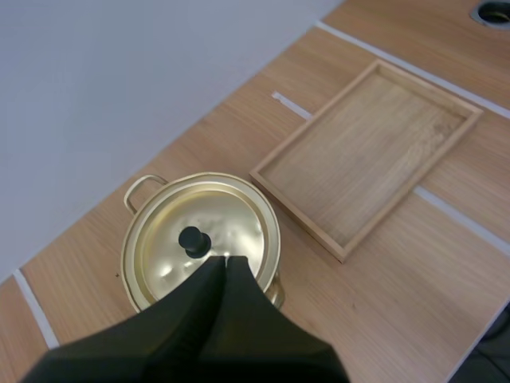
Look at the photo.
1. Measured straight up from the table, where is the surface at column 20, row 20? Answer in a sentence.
Measured up from the table, the surface at column 20, row 20 is at 0.232 m.
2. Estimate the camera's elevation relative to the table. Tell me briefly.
The camera is 0.365 m above the table.
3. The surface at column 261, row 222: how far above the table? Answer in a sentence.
The surface at column 261, row 222 is 0.069 m above the table.
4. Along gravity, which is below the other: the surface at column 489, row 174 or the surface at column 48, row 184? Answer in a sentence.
Of the surface at column 489, row 174 and the surface at column 48, row 184, the surface at column 489, row 174 is lower.
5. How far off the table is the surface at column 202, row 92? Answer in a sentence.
Relative to the table, the height of the surface at column 202, row 92 is 0.039 m.
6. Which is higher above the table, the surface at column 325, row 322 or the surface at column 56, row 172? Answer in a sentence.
The one that's higher is the surface at column 56, row 172.
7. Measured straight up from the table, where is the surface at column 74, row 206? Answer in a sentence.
Measured up from the table, the surface at column 74, row 206 is at 0.024 m.
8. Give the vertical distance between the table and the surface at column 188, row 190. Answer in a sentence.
The surface at column 188, row 190 is 0.070 m above the table.
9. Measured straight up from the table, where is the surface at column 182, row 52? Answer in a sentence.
Measured up from the table, the surface at column 182, row 52 is at 0.113 m.
